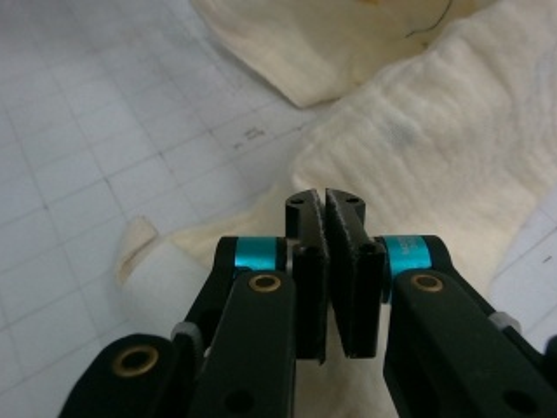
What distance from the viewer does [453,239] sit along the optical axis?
0.458 ft

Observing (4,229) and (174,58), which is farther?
(174,58)

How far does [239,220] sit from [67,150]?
8.5 cm

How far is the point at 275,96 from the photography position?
0.184 metres

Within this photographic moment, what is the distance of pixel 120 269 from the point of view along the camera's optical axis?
13.8cm

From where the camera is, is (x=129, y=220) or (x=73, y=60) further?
(x=73, y=60)

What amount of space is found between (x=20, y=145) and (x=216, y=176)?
8.8cm

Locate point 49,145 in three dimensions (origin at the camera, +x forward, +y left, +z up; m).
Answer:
(0.165, 0.100, 0.028)

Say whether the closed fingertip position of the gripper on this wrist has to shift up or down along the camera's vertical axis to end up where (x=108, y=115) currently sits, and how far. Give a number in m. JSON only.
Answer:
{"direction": "up", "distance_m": 0.051}

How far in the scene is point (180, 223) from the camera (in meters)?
0.148

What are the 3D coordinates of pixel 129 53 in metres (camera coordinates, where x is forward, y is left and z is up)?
(0.197, 0.078, 0.081)

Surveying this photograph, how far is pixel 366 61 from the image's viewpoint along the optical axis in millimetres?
179

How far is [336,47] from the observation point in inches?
7.10

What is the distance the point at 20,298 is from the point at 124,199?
1.96 inches

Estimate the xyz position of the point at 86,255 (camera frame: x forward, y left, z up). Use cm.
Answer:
(14.0, 7.1, -1.7)

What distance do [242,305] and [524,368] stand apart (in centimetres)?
4.1

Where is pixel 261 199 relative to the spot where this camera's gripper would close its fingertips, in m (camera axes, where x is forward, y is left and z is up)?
(0.039, 0.016, 0.012)

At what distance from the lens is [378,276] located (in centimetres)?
7.8

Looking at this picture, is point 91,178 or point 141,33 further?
point 141,33

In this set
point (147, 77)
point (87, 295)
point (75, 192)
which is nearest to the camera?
point (87, 295)

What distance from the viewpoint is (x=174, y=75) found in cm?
18.9

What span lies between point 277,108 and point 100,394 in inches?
5.95

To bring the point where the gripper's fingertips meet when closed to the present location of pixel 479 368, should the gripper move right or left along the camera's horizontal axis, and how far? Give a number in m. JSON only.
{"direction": "right", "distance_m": 0.017}

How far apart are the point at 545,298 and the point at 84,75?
224 millimetres

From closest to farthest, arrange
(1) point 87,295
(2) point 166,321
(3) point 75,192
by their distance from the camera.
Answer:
(2) point 166,321 < (1) point 87,295 < (3) point 75,192

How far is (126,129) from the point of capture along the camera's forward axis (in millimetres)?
171

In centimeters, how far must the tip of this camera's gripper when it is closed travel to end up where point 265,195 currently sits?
4.4
